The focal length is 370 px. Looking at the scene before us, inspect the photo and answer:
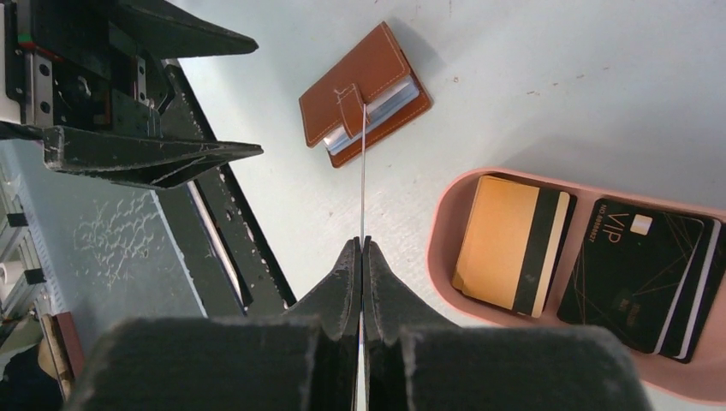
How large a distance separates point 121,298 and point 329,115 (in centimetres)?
45.4

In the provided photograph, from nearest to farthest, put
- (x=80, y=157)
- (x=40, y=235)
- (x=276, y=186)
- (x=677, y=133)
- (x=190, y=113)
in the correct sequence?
(x=80, y=157)
(x=677, y=133)
(x=276, y=186)
(x=190, y=113)
(x=40, y=235)

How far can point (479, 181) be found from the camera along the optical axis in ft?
0.85

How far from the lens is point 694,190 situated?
0.716 feet

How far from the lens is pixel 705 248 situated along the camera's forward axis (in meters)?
0.21

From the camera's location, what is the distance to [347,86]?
0.994 ft

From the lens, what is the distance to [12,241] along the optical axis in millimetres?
713

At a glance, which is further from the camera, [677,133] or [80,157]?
[677,133]

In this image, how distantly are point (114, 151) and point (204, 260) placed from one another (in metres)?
0.26

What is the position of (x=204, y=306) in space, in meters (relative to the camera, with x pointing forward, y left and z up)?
(0.442, 0.195, -0.121)

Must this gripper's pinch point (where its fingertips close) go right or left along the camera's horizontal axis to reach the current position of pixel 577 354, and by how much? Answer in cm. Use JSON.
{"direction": "right", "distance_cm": 1.9}

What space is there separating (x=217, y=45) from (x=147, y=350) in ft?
0.92

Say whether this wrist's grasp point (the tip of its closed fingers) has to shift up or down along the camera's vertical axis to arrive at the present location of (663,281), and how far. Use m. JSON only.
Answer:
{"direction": "down", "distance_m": 0.028}

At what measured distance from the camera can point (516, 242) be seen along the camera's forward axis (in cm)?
24.8

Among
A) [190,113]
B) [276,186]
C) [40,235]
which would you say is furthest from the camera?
[40,235]

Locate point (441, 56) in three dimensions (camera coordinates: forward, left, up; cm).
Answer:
(29.2, -6.0, 11.9)

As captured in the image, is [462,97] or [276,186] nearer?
[462,97]

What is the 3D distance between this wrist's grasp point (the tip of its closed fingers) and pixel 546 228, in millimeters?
148

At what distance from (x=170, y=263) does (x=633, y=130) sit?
0.50 metres

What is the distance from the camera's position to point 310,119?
0.32m

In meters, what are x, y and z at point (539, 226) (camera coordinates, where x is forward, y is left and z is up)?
(0.240, -0.113, -0.014)

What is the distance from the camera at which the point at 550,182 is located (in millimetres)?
224

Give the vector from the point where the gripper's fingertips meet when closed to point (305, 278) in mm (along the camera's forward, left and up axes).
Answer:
(222, 60, -56)

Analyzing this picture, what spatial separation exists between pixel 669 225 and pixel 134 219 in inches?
22.93

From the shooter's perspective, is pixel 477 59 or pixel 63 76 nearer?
pixel 63 76

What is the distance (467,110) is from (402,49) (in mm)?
77

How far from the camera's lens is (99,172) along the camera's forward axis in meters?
0.20
